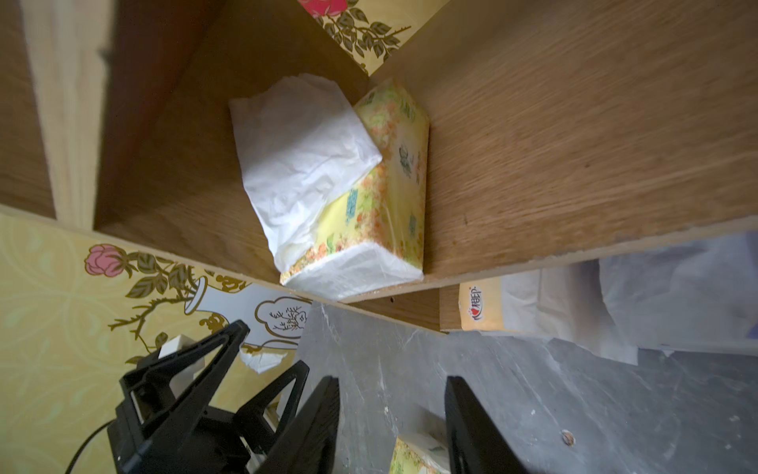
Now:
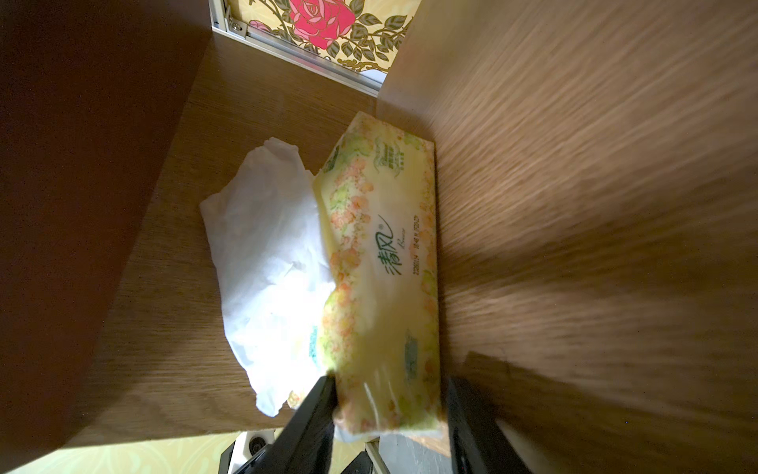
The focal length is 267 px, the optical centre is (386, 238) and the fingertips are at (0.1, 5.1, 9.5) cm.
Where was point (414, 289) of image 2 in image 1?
[415, 190]
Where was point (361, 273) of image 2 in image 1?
[391, 164]
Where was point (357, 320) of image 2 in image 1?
[388, 188]
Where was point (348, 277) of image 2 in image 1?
[384, 162]
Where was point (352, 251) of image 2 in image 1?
[386, 150]
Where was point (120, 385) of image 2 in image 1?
[149, 202]
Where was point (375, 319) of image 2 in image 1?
[397, 193]
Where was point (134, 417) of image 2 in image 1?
[159, 231]
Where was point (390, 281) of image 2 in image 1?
[405, 178]
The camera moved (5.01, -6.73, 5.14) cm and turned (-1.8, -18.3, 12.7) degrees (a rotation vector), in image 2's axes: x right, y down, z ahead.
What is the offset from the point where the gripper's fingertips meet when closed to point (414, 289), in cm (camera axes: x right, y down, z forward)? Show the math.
In image 1: (415, 190)
Lens distortion: small
Without the rotation = (415, 190) rotated by (1.8, 18.3, -12.7) degrees = (493, 161)
Disparity in y = 161 - 289 = -128 px
Pixels from centre = 161 - 238 = -77 px
Depth = (focal length · move down - pixels from centre · move ahead) / disparity = (267 · (-6.73) - (-77) · 5.14) / (-128) = (-1796.91 - (-395.78)) / (-128) = -1401.13 / (-128) = 10.9 cm
Right of the camera ≈ 1.1 cm
Down from the camera ≈ 1.9 cm
From the fingertips = (right, down, depth) - fingertips = (1.1, 1.9, 10.9) - (0.1, 5.1, 9.5) = (1.0, -3.2, 1.4) cm
Between the fingers? no
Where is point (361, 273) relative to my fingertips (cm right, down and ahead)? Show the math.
In image 1: (391, 164)
Lens distortion: small
Without the rotation = (391, 164) rotated by (1.8, 18.3, -12.7) degrees = (461, 142)
Disparity in y = 142 - 273 = -131 px
Pixels from centre = 142 - 238 = -96 px
Depth = (focal length · move down - pixels from centre · move ahead) / disparity = (267 · (-6.73) - (-96) · 5.14) / (-131) = (-1796.91 - (-493.44)) / (-131) = -1303.47 / (-131) = 10.0 cm
Right of the camera = (x - centre x) · depth / focal length = (361 - 386) · 10.0 / 267 = -0.9 cm
Down from the camera = (y - centre y) · depth / focal length = (273 - 238) · 10.0 / 267 = 1.3 cm
From the fingertips = (right, down, depth) - fingertips = (-0.9, 1.3, 10.0) - (0.1, 5.1, 9.5) = (-1.0, -3.8, 0.5) cm
Between the fingers? no
